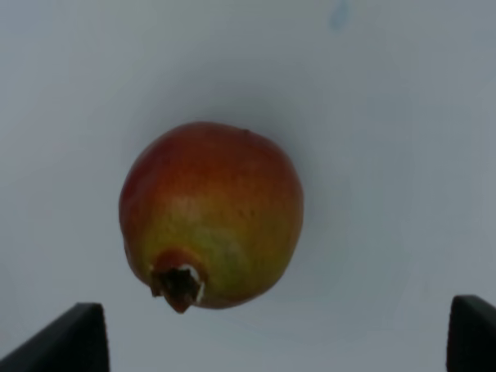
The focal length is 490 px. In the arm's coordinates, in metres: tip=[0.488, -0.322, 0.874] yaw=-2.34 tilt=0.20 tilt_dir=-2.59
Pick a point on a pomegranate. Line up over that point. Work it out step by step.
Pomegranate: at (212, 215)
Where the gripper would land: (237, 206)
Error right in the picture ~ -0.010 m
Error up in the picture ~ -0.001 m
Picture right, in the arm's axes = (cos(yaw), sin(yaw)) = (cos(-2.34), sin(-2.34)) = (-0.696, -0.718)
Picture up, in the arm's axes = (-sin(yaw), cos(yaw)) = (0.718, -0.696)
Move = error right * picture right + error up * picture up = -0.010 * (-0.696, -0.718) + (-0.001) * (0.718, -0.696) = (0.006, 0.008) m
Target = tip + move = (0.488, -0.322) + (0.006, 0.008) = (0.494, -0.314) m
Length of the move = sqrt(0.006**2 + 0.008**2) = 0.010 m
Lined up before the move (within 0.02 m)? 0.010 < 0.02, so yes
